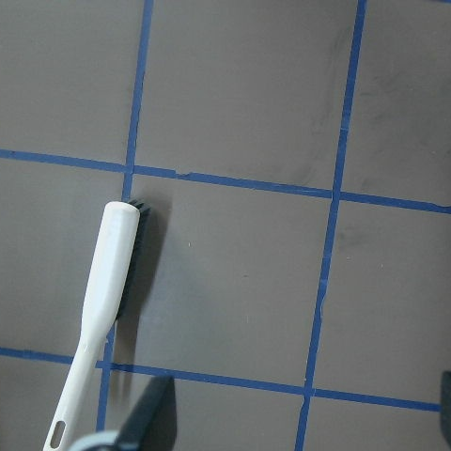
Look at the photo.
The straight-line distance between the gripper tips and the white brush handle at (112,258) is 0.35 m.
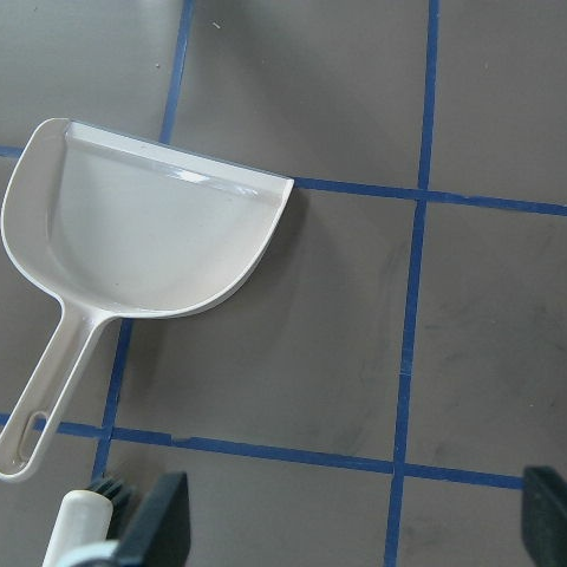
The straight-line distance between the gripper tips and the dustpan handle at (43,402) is 0.34 m.
